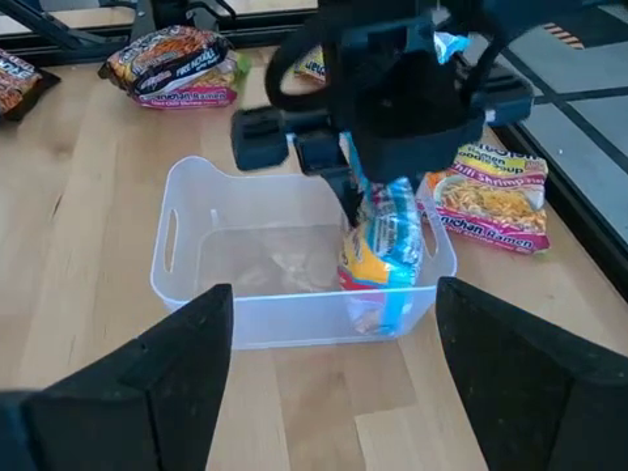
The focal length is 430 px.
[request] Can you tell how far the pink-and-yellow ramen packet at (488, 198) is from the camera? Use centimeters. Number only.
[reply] 38.1
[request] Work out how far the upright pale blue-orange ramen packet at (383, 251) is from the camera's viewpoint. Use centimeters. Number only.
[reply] 27.6
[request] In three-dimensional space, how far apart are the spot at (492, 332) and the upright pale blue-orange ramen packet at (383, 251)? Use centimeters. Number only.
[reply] 19.4
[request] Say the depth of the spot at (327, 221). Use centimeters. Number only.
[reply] 40.1
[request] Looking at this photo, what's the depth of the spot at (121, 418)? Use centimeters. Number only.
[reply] 5.3
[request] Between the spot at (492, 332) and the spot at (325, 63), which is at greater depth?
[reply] spot at (325, 63)
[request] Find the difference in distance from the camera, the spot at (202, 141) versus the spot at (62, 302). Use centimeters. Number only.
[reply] 13.9
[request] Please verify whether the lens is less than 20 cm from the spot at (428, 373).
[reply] Nope
